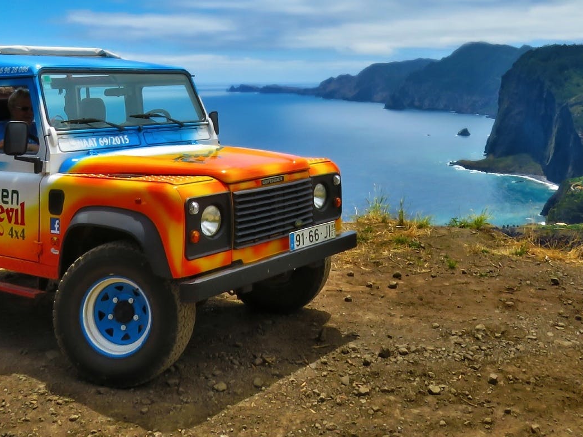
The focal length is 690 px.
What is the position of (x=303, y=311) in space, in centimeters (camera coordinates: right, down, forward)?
(11, 82, 614)

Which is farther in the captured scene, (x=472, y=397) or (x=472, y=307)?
(x=472, y=307)

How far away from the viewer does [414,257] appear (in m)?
7.97

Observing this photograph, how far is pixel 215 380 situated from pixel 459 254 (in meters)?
4.19

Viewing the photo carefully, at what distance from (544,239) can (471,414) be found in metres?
5.78

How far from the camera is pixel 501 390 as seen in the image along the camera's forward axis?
4.45 metres

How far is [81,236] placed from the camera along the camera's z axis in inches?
193

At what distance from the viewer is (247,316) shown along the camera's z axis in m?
6.01

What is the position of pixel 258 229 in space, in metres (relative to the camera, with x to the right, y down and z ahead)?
(-0.22, 0.07, 4.68)

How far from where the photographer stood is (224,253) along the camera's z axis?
446cm

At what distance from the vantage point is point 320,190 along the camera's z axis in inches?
209

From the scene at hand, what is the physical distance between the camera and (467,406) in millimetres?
4227

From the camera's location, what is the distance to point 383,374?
472cm

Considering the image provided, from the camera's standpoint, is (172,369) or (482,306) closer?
(172,369)

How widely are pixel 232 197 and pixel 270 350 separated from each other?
1362mm

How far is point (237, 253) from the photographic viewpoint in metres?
4.56

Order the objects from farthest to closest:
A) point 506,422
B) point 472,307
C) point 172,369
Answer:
point 472,307 > point 172,369 > point 506,422

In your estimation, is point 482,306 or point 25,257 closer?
point 25,257

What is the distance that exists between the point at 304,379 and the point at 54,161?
234cm

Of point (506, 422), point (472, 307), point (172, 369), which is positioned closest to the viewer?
point (506, 422)

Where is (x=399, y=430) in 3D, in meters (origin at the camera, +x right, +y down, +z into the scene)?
(0.62, 1.21, 3.93)

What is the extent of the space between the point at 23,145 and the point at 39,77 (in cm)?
64

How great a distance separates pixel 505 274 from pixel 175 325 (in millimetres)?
4162
